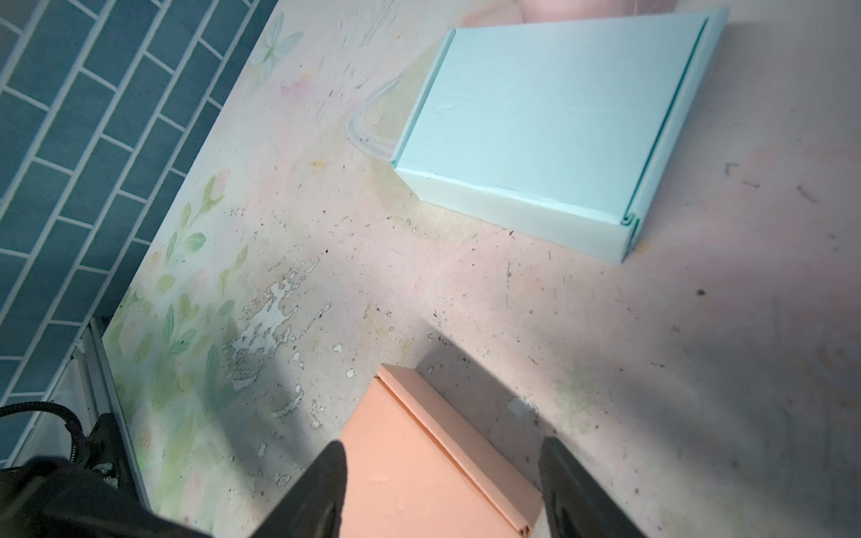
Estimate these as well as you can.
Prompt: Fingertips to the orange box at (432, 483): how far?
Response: 6.7 centimetres

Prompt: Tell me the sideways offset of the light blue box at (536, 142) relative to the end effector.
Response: right 5.5 centimetres

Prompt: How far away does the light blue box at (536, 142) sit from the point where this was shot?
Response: 16.3 centimetres

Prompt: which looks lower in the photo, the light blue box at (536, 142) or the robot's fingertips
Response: the robot's fingertips

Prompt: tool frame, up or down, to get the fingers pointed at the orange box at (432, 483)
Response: down

